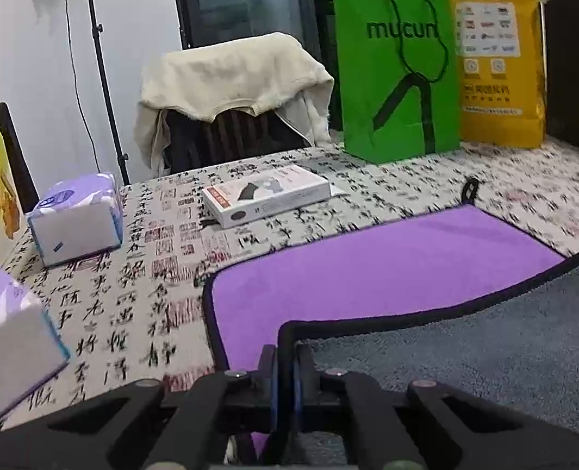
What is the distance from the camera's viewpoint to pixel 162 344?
26.3 centimetres

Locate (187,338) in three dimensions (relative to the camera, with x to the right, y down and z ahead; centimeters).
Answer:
(-7.0, 7.1, 26.6)

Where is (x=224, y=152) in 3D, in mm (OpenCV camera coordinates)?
(-225, -285, 1378)

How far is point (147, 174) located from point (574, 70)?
1.53 metres

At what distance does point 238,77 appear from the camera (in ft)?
4.23

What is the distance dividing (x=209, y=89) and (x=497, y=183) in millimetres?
1052

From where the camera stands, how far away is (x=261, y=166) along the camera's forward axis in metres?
0.64

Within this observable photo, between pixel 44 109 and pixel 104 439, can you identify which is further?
pixel 44 109

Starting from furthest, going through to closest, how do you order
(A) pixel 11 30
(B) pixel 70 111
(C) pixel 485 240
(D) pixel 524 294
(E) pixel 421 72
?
(B) pixel 70 111
(A) pixel 11 30
(E) pixel 421 72
(C) pixel 485 240
(D) pixel 524 294

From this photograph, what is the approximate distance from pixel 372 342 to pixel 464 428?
148 mm

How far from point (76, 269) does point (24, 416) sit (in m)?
0.21

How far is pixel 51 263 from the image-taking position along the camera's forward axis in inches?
15.53

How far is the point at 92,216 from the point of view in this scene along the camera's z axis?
39.4 centimetres

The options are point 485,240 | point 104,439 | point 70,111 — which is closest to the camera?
point 104,439

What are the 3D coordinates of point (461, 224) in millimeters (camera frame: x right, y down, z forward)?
(164, -11, 364)

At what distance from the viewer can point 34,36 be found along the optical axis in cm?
120.4

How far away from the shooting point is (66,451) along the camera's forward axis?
56 millimetres

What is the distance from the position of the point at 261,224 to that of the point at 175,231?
9.8 cm

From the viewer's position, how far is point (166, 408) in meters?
0.08

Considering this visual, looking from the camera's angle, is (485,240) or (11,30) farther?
(11,30)

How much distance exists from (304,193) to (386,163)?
18.8 centimetres

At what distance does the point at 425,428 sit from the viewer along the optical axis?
0.07 metres

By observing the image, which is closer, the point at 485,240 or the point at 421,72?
the point at 485,240
